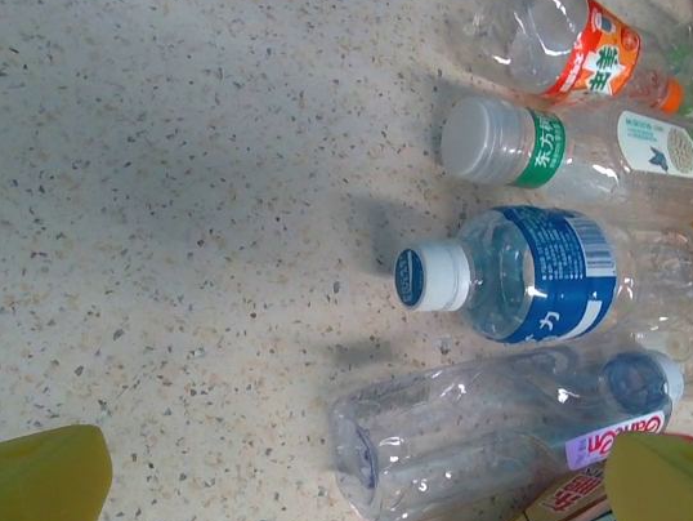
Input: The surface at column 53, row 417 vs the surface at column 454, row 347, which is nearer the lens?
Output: surface at column 53, row 417
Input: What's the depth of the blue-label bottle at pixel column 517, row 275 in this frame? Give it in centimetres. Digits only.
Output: 21
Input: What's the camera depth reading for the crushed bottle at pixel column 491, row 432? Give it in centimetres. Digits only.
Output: 19
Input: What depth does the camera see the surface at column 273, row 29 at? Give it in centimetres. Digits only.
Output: 25
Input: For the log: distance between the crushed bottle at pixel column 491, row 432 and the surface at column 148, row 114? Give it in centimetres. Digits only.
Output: 19
